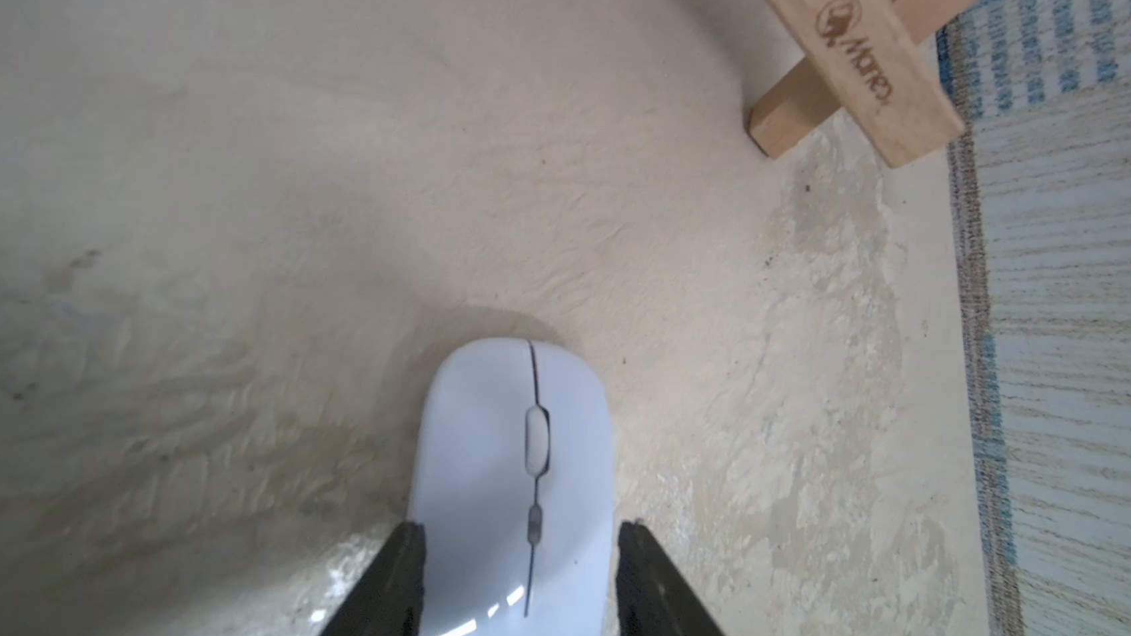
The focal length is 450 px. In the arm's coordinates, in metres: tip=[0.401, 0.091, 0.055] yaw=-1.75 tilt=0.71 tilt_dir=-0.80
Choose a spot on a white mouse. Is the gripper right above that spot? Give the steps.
White mouse: pixel (506, 429)
Spot straight below the gripper: (499, 529)
Gap right in the picture ≈ 0.002 m
Gap up in the picture ≈ 0.021 m
Picture right, in the arm's axes = (cos(yaw), sin(yaw)) = (cos(-1.75), sin(-1.75)) = (-0.178, -0.984)
Picture up, in the arm's axes = (-sin(yaw), cos(yaw)) = (0.984, -0.178)
Move = gap right × picture right + gap up × picture up = 0.002 × (-0.178, -0.984) + 0.021 × (0.984, -0.178) = (0.020, -0.006) m
Goal = tip + move = (0.401, 0.091) + (0.020, -0.006) = (0.421, 0.085) m
Length of the move = √(0.020² + (-0.006)²) = 0.021 m
Lined up (within 0.02 m)? 0.021 ≥ 0.02, so no
